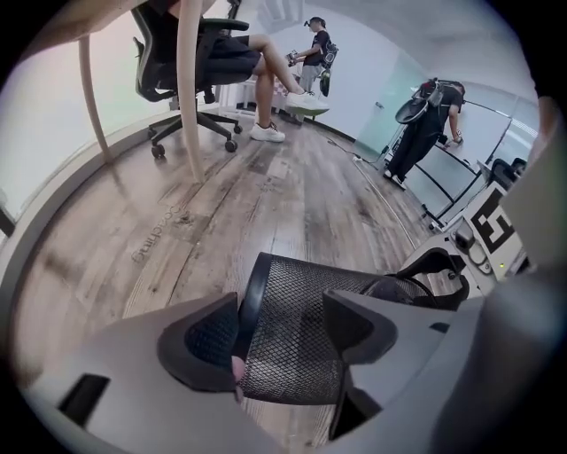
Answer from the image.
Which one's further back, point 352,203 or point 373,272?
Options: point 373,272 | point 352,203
point 352,203
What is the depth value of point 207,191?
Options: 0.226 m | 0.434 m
0.434 m
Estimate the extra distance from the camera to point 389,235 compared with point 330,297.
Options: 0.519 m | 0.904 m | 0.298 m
0.519 m
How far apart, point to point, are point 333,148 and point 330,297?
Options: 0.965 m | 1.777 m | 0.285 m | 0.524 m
1.777 m
